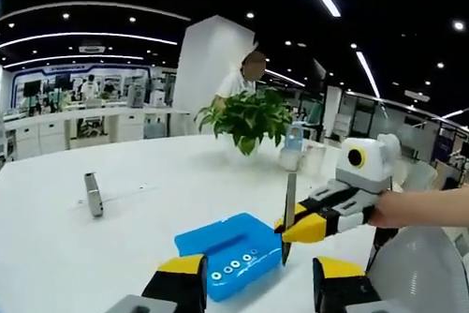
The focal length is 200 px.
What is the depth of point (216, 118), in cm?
74.9
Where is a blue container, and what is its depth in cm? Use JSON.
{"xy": [242, 246], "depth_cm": 36.1}
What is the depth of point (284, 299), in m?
0.254
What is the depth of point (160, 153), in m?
0.809
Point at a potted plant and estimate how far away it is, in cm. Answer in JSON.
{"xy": [250, 117], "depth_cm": 70.3}
